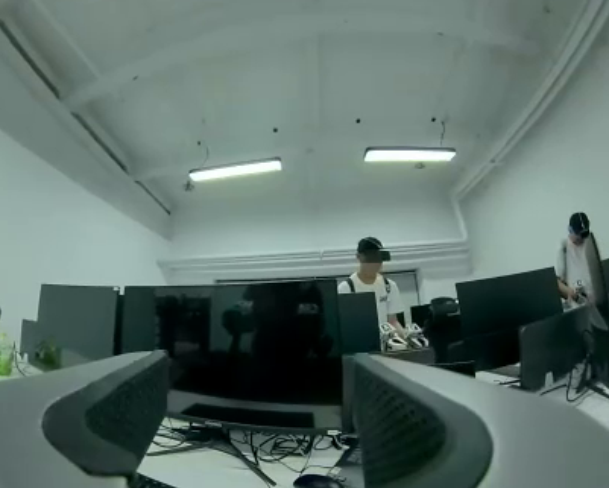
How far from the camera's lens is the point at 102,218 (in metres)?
2.28

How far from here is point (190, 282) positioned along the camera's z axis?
3.90 meters

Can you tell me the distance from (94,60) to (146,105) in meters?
0.82

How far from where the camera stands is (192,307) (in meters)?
0.54

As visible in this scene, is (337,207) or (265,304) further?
(337,207)

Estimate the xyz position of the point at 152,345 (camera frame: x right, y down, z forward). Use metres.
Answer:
(-0.405, 0.287, 0.508)

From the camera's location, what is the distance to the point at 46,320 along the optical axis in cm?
56.9

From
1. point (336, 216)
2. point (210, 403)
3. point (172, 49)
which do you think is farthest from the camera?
point (336, 216)

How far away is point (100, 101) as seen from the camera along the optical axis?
184.0 centimetres

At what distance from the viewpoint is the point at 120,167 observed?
8.737ft

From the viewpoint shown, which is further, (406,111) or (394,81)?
(406,111)

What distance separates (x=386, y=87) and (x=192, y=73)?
7.248 ft

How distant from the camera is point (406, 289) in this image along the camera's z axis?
13.206 ft

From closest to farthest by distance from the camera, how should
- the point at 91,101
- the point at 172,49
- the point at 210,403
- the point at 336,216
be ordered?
the point at 210,403 < the point at 172,49 < the point at 91,101 < the point at 336,216

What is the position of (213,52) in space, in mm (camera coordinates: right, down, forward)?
(-765, -1826, 1670)

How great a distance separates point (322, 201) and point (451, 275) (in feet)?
8.66

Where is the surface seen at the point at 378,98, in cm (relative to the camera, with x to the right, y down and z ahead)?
(97.1, -175.7, 256.5)

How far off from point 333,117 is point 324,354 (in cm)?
299.8

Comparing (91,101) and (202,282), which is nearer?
(91,101)

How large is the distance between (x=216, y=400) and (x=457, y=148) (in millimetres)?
4222

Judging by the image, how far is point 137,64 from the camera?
5.002 feet

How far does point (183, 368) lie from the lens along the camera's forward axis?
0.49 metres

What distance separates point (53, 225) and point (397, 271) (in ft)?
16.39
